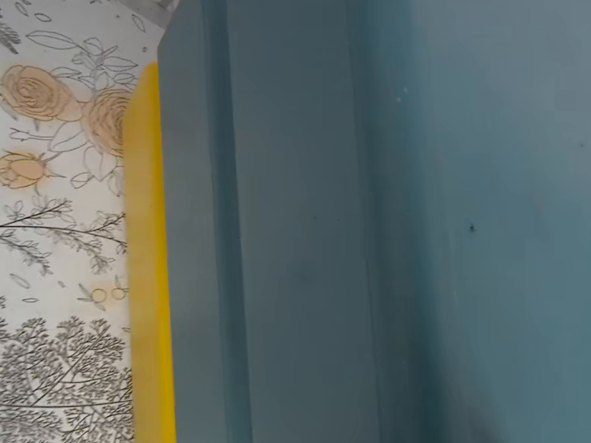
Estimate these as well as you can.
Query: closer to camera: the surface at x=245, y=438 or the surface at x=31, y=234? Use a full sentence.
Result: Comparing how far the surface at x=245, y=438 and the surface at x=31, y=234 are from the camera, the nearer is the surface at x=245, y=438.
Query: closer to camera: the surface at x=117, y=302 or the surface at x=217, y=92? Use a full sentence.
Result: Comparing how far the surface at x=117, y=302 and the surface at x=217, y=92 are from the camera, the nearer is the surface at x=217, y=92.
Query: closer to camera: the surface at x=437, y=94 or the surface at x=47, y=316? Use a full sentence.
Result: Comparing how far the surface at x=437, y=94 and the surface at x=47, y=316 are from the camera, the nearer is the surface at x=437, y=94.
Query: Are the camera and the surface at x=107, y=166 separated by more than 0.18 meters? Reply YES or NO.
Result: YES.
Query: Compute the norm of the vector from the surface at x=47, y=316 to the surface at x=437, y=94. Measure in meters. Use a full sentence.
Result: The surface at x=47, y=316 and the surface at x=437, y=94 are 0.228 meters apart.
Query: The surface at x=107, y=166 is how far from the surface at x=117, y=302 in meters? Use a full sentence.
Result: From the surface at x=117, y=302 to the surface at x=107, y=166 it is 0.072 meters.
